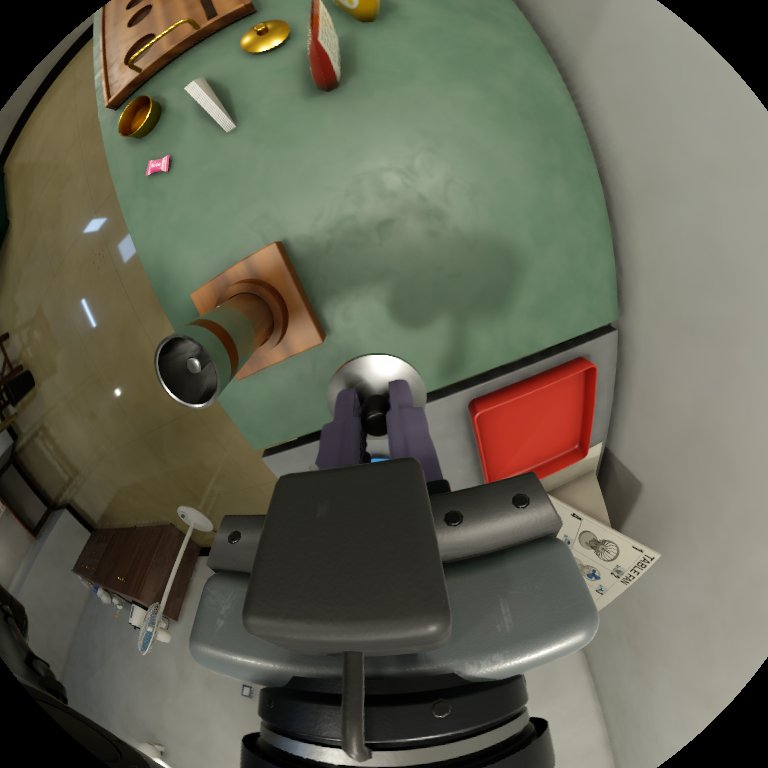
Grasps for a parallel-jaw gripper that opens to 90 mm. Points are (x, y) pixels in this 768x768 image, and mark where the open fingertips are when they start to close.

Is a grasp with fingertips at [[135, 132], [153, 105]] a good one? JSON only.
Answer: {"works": false, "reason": "too_narrow"}

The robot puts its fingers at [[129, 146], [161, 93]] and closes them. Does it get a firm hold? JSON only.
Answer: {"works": true}

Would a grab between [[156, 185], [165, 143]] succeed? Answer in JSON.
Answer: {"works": true}

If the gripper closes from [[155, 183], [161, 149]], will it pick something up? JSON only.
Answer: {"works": true}

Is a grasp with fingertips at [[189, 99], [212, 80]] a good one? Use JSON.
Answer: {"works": true}

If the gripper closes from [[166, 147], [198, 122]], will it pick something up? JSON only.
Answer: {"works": false, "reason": "misses"}

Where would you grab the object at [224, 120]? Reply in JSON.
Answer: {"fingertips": [[191, 106], [217, 86]]}

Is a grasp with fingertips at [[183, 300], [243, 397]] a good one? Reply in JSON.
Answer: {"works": true}

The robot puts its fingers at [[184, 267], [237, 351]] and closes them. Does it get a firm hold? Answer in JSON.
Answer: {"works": false, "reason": "finger_hits_object"}

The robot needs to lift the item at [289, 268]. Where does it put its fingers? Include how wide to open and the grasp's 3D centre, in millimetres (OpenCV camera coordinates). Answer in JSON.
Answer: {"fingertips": [[180, 312], [230, 395]], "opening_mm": 75, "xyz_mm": [-134, -21, 183]}

